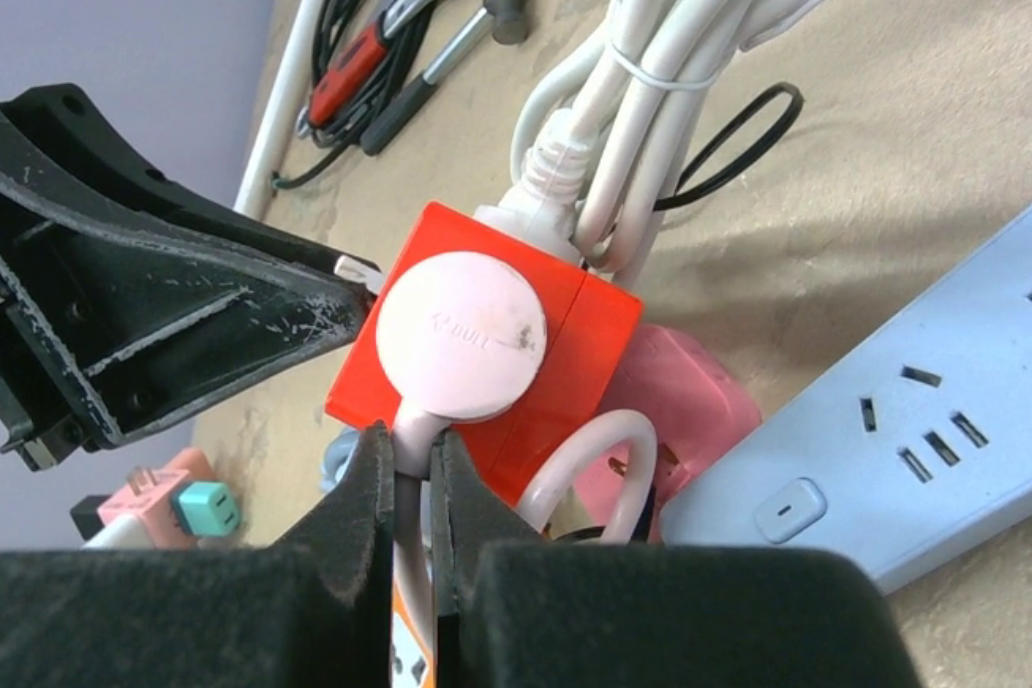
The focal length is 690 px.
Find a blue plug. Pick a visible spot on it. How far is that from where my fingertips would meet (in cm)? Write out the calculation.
Where the fingertips would meet: pixel (415, 454), depth: about 14.8 cm
Blue plug: pixel (203, 503), depth: about 54.9 cm
Forward = object depth - fingertip depth = 54.9 - 14.8 = 40.1 cm
Right of the fingertips: about -17.5 cm
Down from the fingertips: about 11.1 cm
Straight-line distance = sqrt(forward^2 + right^2 + down^2) = sqrt(40.1^2 + (-17.5)^2 + 11.1^2) = 45.1 cm
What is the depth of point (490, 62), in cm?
37.5
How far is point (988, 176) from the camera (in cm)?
16.9
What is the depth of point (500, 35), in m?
0.348
